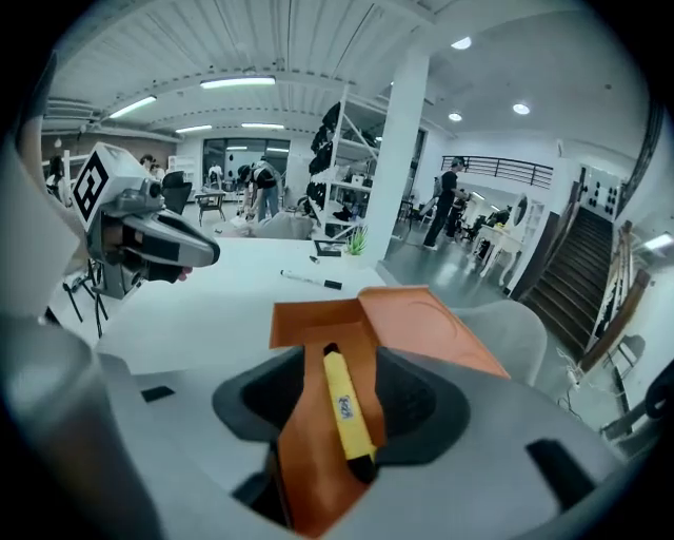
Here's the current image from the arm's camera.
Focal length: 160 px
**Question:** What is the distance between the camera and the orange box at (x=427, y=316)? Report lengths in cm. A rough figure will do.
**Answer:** 21

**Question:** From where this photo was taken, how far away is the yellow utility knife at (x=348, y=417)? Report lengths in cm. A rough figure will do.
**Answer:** 13

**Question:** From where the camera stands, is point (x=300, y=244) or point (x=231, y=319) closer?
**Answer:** point (x=231, y=319)

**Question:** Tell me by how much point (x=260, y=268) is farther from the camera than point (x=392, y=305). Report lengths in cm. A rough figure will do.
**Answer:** 15

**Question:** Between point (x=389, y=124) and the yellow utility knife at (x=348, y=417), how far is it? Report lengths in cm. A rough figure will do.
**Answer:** 192

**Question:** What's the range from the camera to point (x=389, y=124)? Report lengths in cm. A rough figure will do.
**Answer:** 117

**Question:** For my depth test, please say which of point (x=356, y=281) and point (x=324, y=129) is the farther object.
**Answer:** point (x=324, y=129)

